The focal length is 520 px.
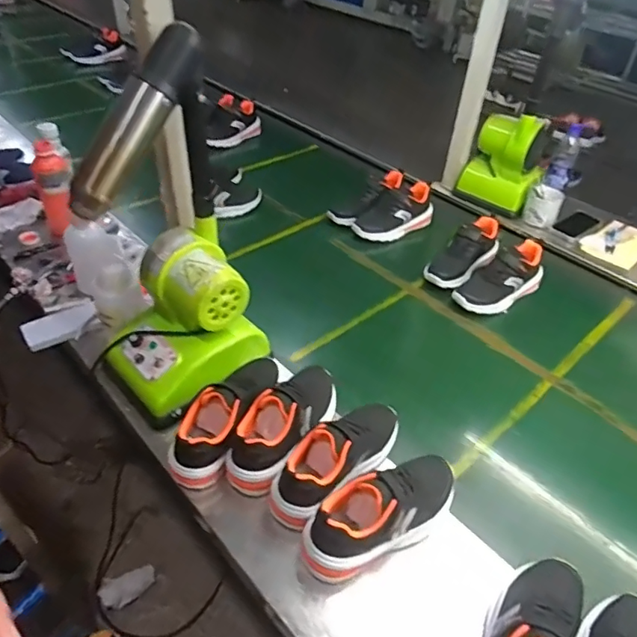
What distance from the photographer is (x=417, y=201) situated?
1.35m

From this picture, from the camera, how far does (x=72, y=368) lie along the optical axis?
71.11 inches

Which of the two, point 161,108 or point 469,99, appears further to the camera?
point 469,99

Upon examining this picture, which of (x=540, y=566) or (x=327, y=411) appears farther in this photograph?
(x=327, y=411)

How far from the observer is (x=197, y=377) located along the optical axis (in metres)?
0.84

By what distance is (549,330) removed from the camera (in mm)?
1384

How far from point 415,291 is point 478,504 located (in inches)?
19.02

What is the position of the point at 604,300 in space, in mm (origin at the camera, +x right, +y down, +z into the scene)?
(734, -47, 1334)

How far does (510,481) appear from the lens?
2.717ft

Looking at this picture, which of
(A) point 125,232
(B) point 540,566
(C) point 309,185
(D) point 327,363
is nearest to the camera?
(B) point 540,566

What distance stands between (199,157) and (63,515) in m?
1.21

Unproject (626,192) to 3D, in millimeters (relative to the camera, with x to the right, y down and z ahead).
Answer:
(1384, -567, 2340)

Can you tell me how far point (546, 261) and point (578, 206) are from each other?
0.18 m

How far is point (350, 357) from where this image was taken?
1.56 metres

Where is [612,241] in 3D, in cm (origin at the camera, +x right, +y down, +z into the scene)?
(75.0, -19.7, 132.5)

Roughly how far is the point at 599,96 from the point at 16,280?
2472mm

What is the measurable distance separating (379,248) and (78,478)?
1.13m

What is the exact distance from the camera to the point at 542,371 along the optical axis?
38.81 inches

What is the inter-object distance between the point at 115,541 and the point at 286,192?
116.3 centimetres

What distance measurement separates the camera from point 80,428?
67.37 inches

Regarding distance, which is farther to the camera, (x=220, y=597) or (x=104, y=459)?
(x=104, y=459)

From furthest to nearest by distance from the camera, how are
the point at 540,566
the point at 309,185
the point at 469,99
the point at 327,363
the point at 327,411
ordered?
the point at 309,185
the point at 327,363
the point at 469,99
the point at 327,411
the point at 540,566

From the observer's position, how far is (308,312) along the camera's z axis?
1536 millimetres
